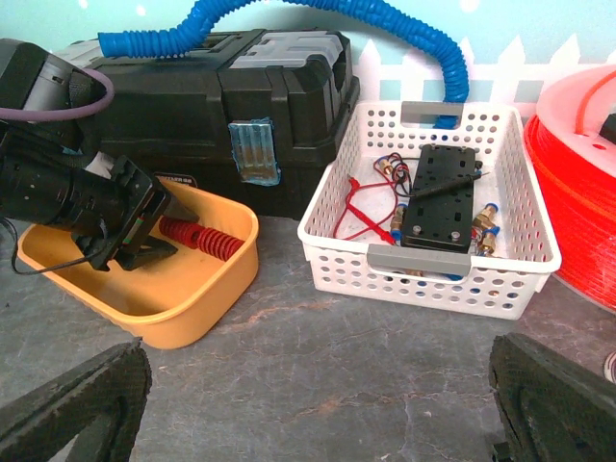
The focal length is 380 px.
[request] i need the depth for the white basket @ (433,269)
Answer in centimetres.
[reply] Around 29.1 cm.
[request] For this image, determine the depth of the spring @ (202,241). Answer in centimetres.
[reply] Around 41.3 cm.
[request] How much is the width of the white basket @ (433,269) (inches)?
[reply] Around 7.9 in.
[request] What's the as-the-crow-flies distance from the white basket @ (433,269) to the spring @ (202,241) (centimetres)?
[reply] Around 24.7 cm.
